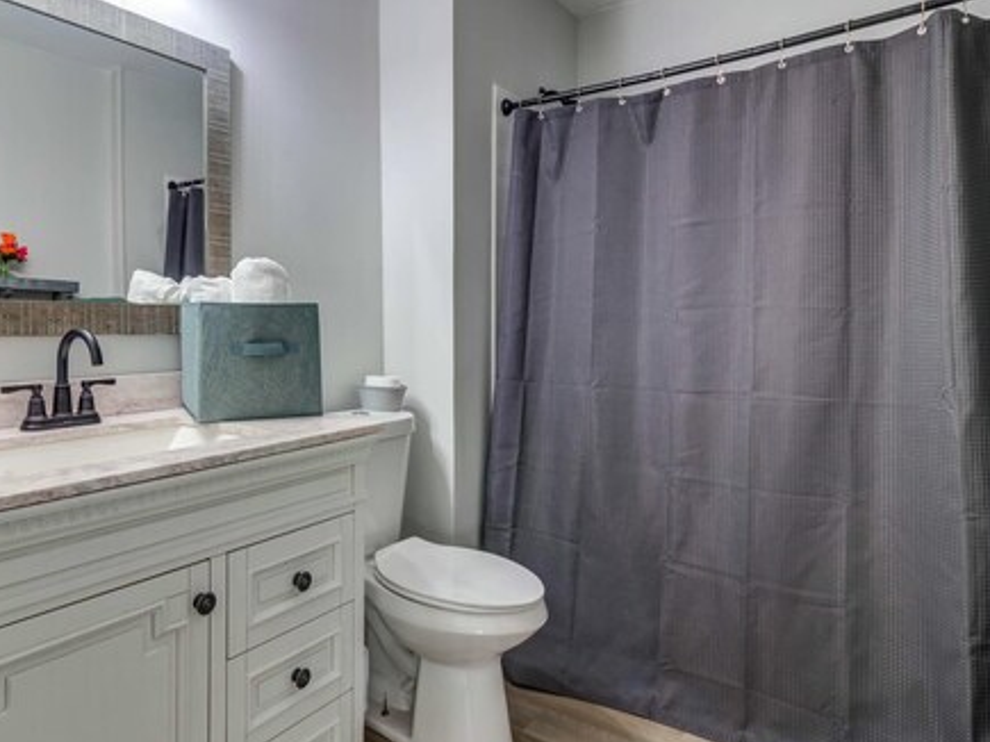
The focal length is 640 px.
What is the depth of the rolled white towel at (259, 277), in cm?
149.5
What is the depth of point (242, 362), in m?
1.450
